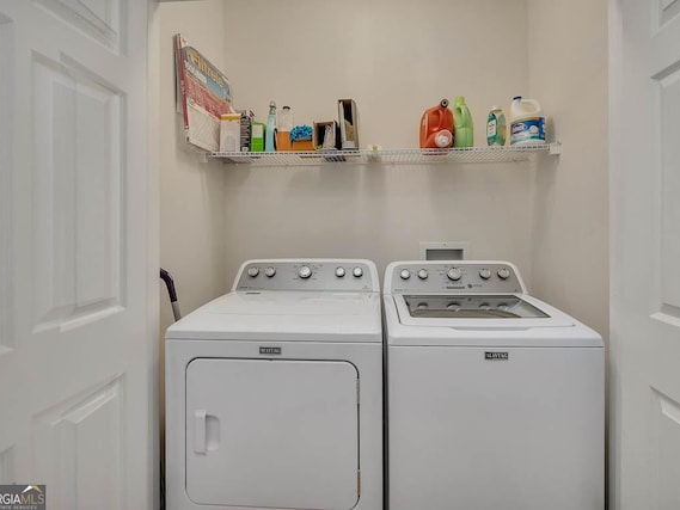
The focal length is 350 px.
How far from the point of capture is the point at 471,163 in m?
2.12

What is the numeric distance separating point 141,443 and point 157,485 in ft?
0.67

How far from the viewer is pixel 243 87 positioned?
2.27 m

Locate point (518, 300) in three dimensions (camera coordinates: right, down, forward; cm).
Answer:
(84, 21, 161)

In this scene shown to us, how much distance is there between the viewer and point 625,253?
1.01m

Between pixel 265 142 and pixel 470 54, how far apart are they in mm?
1365

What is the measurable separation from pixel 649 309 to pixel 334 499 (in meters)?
1.14

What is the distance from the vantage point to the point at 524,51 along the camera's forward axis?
2076 millimetres

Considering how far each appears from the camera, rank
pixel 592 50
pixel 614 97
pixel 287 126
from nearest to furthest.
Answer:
pixel 614 97 < pixel 592 50 < pixel 287 126

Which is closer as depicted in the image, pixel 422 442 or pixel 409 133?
pixel 422 442

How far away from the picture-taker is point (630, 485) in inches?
39.7

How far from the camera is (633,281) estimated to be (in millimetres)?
981

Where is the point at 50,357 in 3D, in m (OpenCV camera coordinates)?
(-0.68, 0.24, 0.84)

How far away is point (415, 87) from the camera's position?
2.15 metres

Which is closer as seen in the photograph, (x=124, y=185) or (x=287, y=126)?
(x=124, y=185)

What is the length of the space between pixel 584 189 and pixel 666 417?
0.97m

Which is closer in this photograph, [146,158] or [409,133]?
[146,158]

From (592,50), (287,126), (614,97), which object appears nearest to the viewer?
(614,97)

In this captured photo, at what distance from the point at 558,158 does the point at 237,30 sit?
2.07m

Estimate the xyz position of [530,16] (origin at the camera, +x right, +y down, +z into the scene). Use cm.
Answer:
(113, -142, 203)

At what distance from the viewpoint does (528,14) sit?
204 centimetres

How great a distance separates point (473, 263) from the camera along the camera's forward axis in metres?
1.84

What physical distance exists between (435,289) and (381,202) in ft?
2.28
